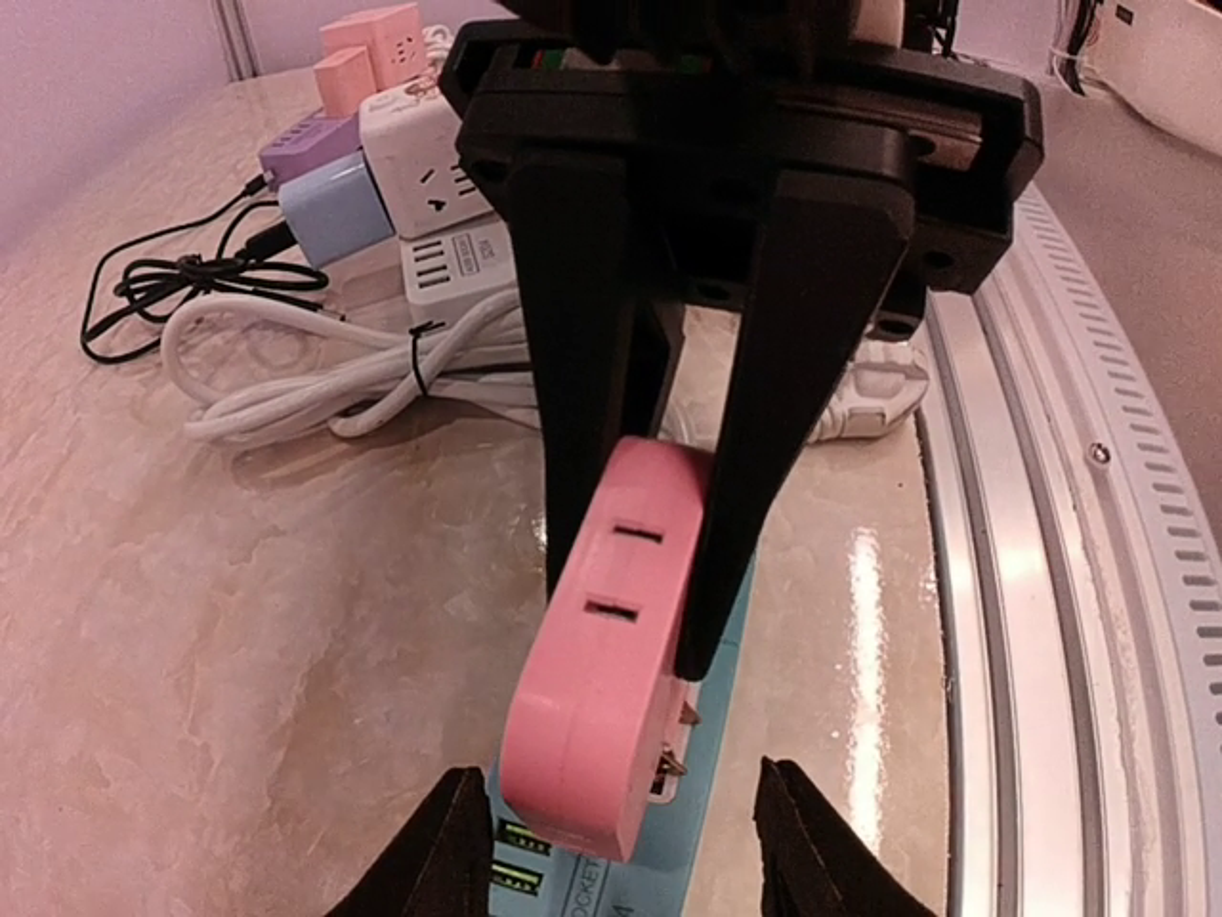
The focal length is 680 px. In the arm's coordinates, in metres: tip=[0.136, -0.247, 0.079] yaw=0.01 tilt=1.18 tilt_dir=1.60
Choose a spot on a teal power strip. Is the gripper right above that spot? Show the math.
Teal power strip: pixel (541, 879)
Spot straight below the gripper: (621, 793)
Offset right in the picture ≈ -0.021 m
Offset up in the picture ≈ -0.009 m
Picture right, in the arm's axes = (cos(yaw), sin(yaw)) = (cos(0.01), sin(0.01)) = (1.000, 0.010)
Picture up, in the arm's axes = (-sin(yaw), cos(yaw)) = (-0.010, 1.000)
Move = offset right · picture right + offset up · picture up = -0.021 · (1.000, 0.010) + (-0.009) · (-0.010, 1.000) = (-0.021, -0.009) m
Goal = tip + move = (0.136, -0.247) + (-0.021, -0.009) = (0.115, -0.256) m
Distance to move = √((-0.021)² + (-0.009)²) = 0.023 m
Lined up (within 0.02 m)? 0.023 ≥ 0.02, so no
